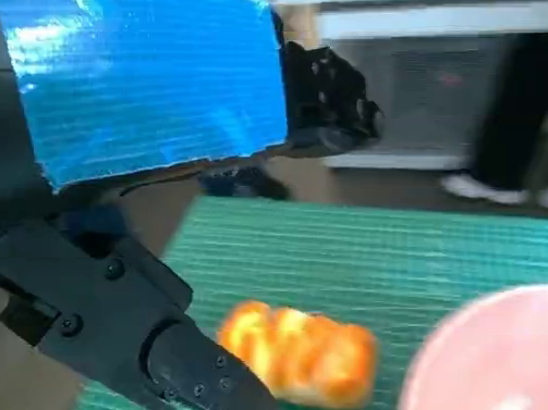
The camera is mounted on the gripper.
[request] At what distance from the camera does the long bread located at 300,355 appear?
[reply] 27.8 cm.
[request] Report the point-to-point distance between the long bread located at 300,355 and the spot at 253,315.
[reply] Somewhere around 4.7 cm.
[request] i need the depth for the spot at 414,324
[reply] The depth is 33.2 cm.
[request] Relative to the camera, is the spot at 206,202 nearer than the spot at 421,177?
[reply] Yes
[request] Any idea how far the spot at 206,202 is from the spot at 421,177?
[reply] Just about 117.4 cm.
[request] Looking at this photo, what's the depth of the spot at 207,307?
[reply] It's roughly 37.2 cm from the lens.
[request] Is the spot at 253,315 more in the foreground than the spot at 382,244?
[reply] Yes
[request] Can you tell how far the spot at 404,136 is from the camera?
[reply] Somewhere near 142.0 cm.
